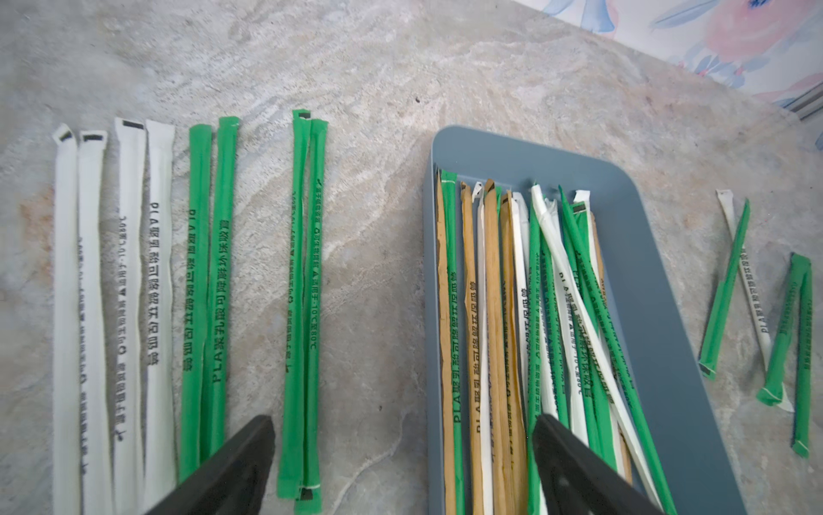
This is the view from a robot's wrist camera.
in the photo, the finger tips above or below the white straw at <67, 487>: above
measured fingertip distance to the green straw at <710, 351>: 0.31 metres
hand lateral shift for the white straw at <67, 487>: left by 0.15 metres
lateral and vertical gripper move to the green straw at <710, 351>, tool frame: right by 0.27 metres, down by 0.09 metres
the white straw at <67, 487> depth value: 0.13 metres
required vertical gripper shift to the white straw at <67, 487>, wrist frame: down by 0.05 metres
